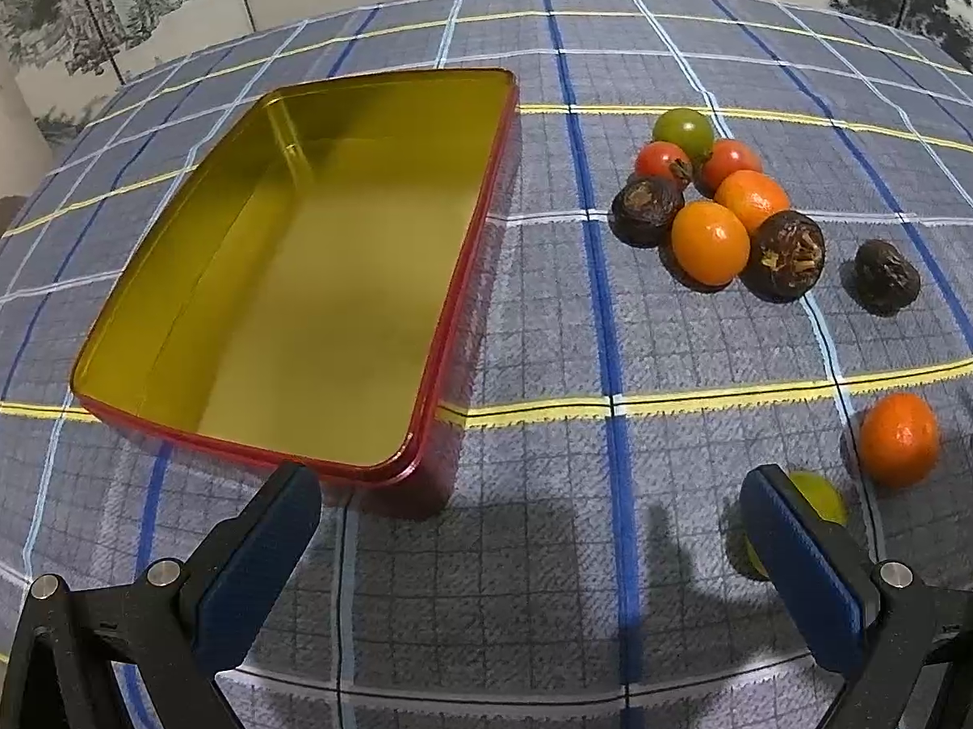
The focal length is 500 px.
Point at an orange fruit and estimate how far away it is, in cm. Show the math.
Location: (708, 238)
Opposite edges: (682, 209), (736, 276)
Size in pixels = sqrt((736 - 682)^2 + (276 - 209)^2) = 86 px
True size ≈ 3.8 cm
Distance from the camera = focal length * true size / size in pixels = 500 * 3.8 / 86 = 22.1 cm
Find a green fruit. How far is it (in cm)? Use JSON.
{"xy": [685, 129], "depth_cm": 25.2}
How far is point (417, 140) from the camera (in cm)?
29.0
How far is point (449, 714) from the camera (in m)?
0.122
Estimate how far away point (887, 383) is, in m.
0.184
